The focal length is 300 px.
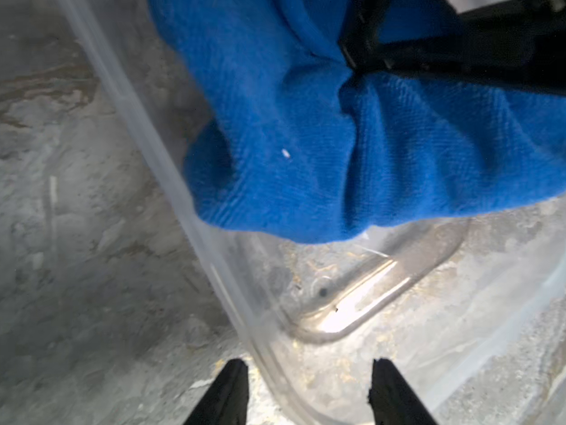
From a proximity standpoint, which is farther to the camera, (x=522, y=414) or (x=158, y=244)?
(x=522, y=414)

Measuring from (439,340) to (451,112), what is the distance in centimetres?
11.7

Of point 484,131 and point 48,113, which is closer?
point 484,131

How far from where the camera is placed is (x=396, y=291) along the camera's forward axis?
153mm

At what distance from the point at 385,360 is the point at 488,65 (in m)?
0.084

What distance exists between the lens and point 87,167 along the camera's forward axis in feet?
0.422

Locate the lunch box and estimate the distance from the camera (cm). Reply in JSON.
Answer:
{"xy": [335, 321], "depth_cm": 14.7}

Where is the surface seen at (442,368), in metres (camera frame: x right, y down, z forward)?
(0.087, 0.079, 0.157)

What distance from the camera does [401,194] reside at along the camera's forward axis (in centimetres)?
10.0

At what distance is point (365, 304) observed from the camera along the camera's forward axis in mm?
150

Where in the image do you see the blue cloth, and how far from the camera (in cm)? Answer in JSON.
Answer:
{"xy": [306, 161], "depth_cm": 9.8}

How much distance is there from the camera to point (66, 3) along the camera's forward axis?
12.8 cm

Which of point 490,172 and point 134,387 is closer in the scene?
point 490,172

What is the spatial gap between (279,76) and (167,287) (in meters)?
0.092

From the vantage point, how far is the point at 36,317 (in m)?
0.125

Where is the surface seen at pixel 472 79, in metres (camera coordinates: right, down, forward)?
(0.055, -0.036, 0.082)

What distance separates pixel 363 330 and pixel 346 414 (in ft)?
0.127

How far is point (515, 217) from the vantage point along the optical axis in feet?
0.550

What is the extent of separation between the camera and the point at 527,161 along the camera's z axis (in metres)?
0.088
